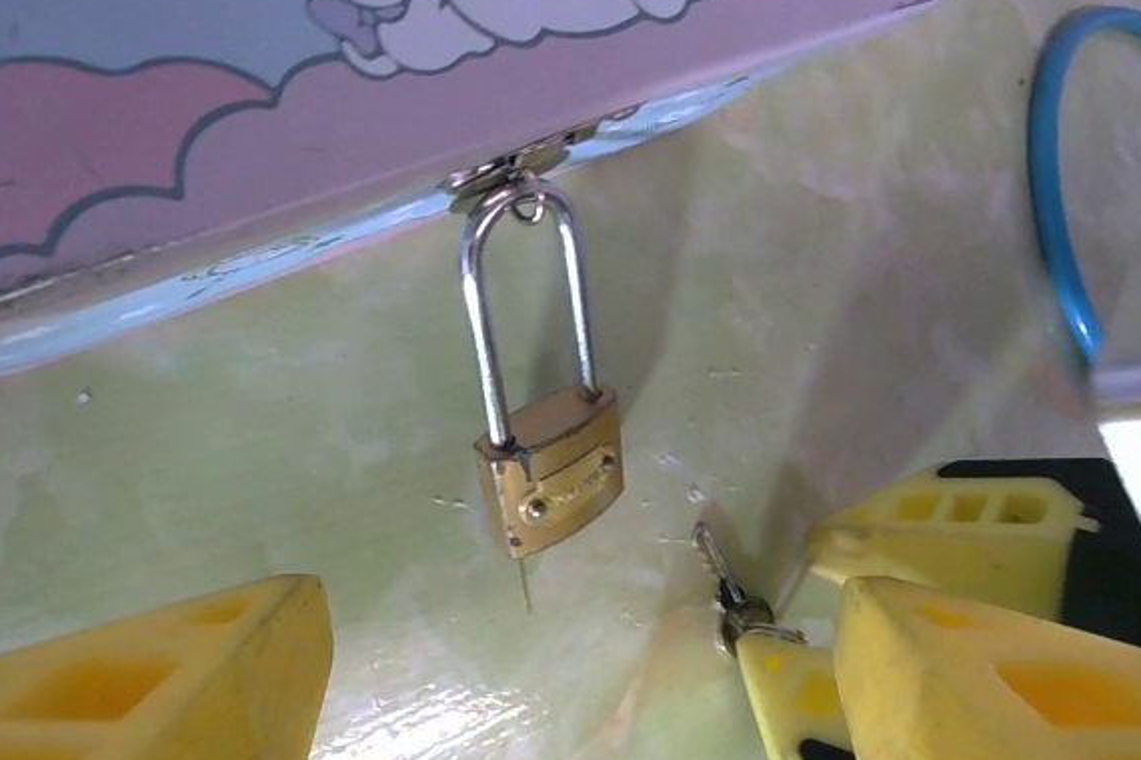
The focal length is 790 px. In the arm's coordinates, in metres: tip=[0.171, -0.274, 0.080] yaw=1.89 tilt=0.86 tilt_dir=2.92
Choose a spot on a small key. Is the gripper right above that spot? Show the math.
Small key: pixel (721, 575)
Spot straight below the gripper: (404, 531)
Error right in the picture ≈ 0.078 m
Error up in the picture ≈ -0.011 m
Picture right, in the arm's axes = (cos(yaw), sin(yaw)) = (cos(1.89), sin(1.89)) = (-0.314, 0.949)
Picture up, in the arm's axes = (-sin(yaw), cos(yaw)) = (-0.949, -0.314)
Move = error right × picture right + error up × picture up = 0.078 × (-0.314, 0.949) + (-0.011) × (-0.949, -0.314) = (-0.014, 0.077) m
Target = tip + move = (0.171, -0.274) + (-0.014, 0.077) = (0.157, -0.197) m
Distance to move = √((-0.014)² + 0.077²) = 0.078 m
Lined up (within 0.02 m)? 0.078 ≥ 0.02, so no
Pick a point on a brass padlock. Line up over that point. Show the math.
Brass padlock: pixel (549, 473)
Spot straight below the gripper: (404, 531)
Error right in the picture ≈ 0.021 m
Error up in the picture ≈ 0.011 m
Picture right, in the arm's axes = (cos(yaw), sin(yaw)) = (cos(1.89), sin(1.89)) = (-0.314, 0.949)
Picture up, in the arm's axes = (-sin(yaw), cos(yaw)) = (-0.949, -0.314)
Move = error right × picture right + error up × picture up = 0.021 × (-0.314, 0.949) + 0.011 × (-0.949, -0.314) = (-0.017, 0.016) m
Target = tip + move = (0.171, -0.274) + (-0.017, 0.016) = (0.154, -0.258) m
Distance to move = √((-0.017)² + 0.016²) = 0.023 m
Lined up before moving (within 0.02 m)? 0.023 ≥ 0.02, so no
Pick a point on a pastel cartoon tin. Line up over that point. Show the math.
Pastel cartoon tin: pixel (333, 103)
Spot straight below the gripper: (404, 531)
Error right in the picture ≈ -0.035 m
Error up in the picture ≈ 0.047 m
Picture right, in the arm's axes = (cos(yaw), sin(yaw)) = (cos(1.89), sin(1.89)) = (-0.314, 0.949)
Picture up, in the arm's axes = (-sin(yaw), cos(yaw)) = (-0.949, -0.314)
Move = error right × picture right + error up × picture up = -0.035 × (-0.314, 0.949) + 0.047 × (-0.949, -0.314) = (-0.034, -0.048) m
Target = tip + move = (0.171, -0.274) + (-0.034, -0.048) = (0.137, -0.322) m
Distance to move = √((-0.034)² + (-0.048)²) = 0.059 m
Lined up before moving (within 0.02 m)? 0.059 ≥ 0.02, so no
